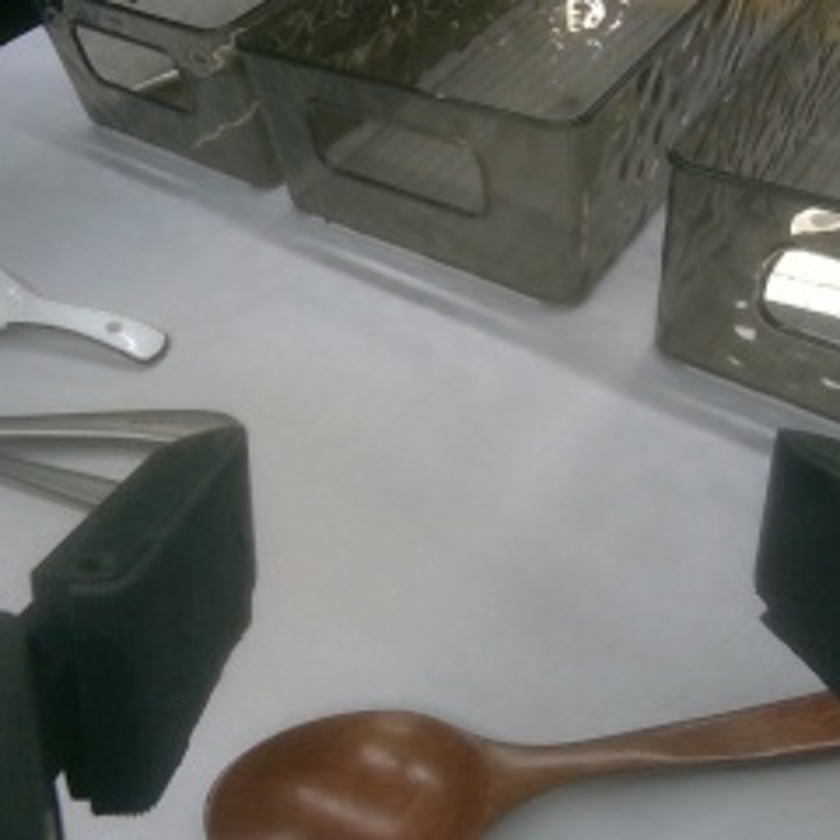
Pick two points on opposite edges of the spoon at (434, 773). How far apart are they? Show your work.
Physical size ≈ 12.9 cm
Opposite edges: (213, 782), (759, 762)
Size in pixels = √((759 - 213)² + (782 - 762)²) = 546 px
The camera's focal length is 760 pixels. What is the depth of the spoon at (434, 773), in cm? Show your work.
Distance = focal length · physical size / size in pixels = 760 · 12.9 / 546 = 18.0 cm
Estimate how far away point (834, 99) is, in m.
0.337
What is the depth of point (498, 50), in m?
0.416
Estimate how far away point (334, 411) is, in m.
0.271
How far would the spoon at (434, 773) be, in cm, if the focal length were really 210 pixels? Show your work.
Distance = focal length · physical size / size in pixels = 210 · 12.9 / 546 = 5.0 cm
